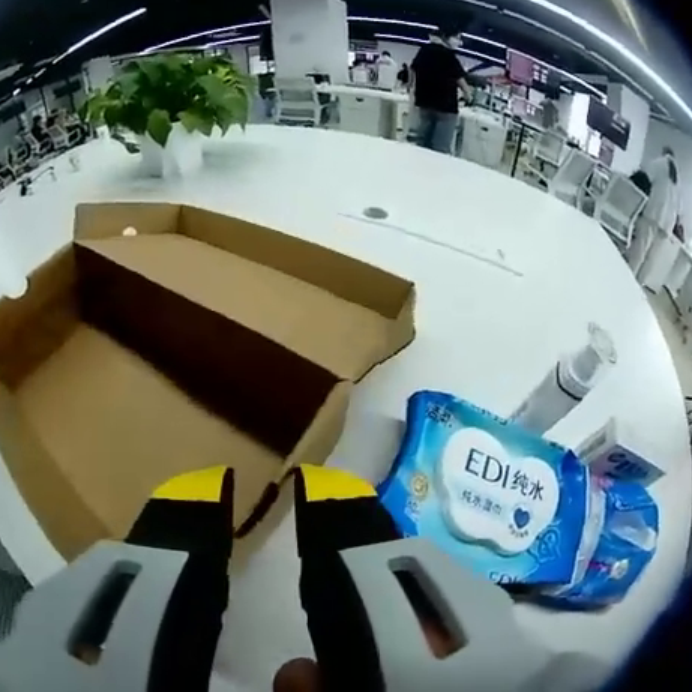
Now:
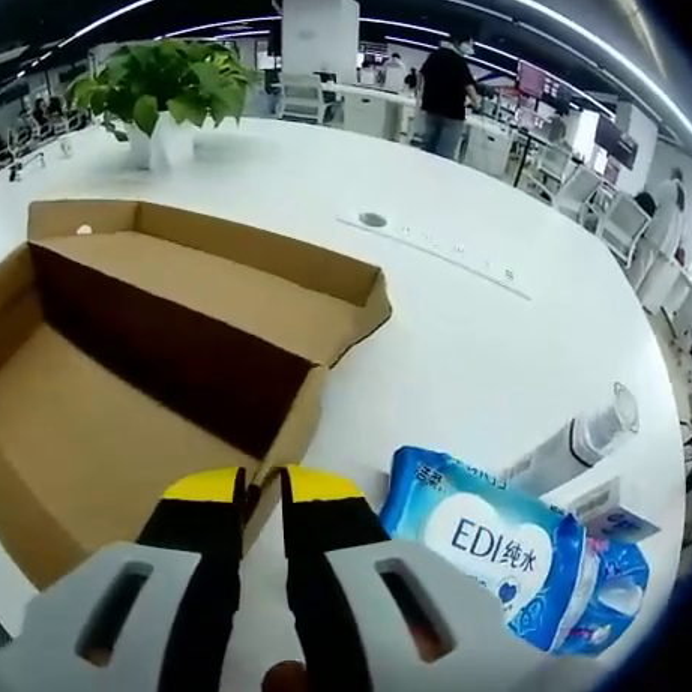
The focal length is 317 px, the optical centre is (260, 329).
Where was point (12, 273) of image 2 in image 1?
[55, 273]
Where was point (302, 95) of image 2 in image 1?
[298, 98]
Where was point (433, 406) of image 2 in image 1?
[438, 365]
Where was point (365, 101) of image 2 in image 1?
[359, 100]
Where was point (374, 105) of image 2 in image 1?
[368, 104]
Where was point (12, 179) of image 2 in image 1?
[23, 193]
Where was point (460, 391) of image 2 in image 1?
[461, 353]
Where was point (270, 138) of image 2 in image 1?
[272, 143]
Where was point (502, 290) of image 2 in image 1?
[495, 268]
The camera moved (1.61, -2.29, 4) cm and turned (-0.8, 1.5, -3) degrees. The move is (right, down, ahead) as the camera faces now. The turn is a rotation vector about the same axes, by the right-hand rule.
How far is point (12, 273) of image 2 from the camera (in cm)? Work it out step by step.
Same point in image 1: (55, 273)
Lens distortion: too large to triangulate
Depth ≈ 23.2 cm
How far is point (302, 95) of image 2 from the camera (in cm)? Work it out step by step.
Same point in image 1: (298, 98)
Lens distortion: too large to triangulate
Depth ≈ 247.7 cm
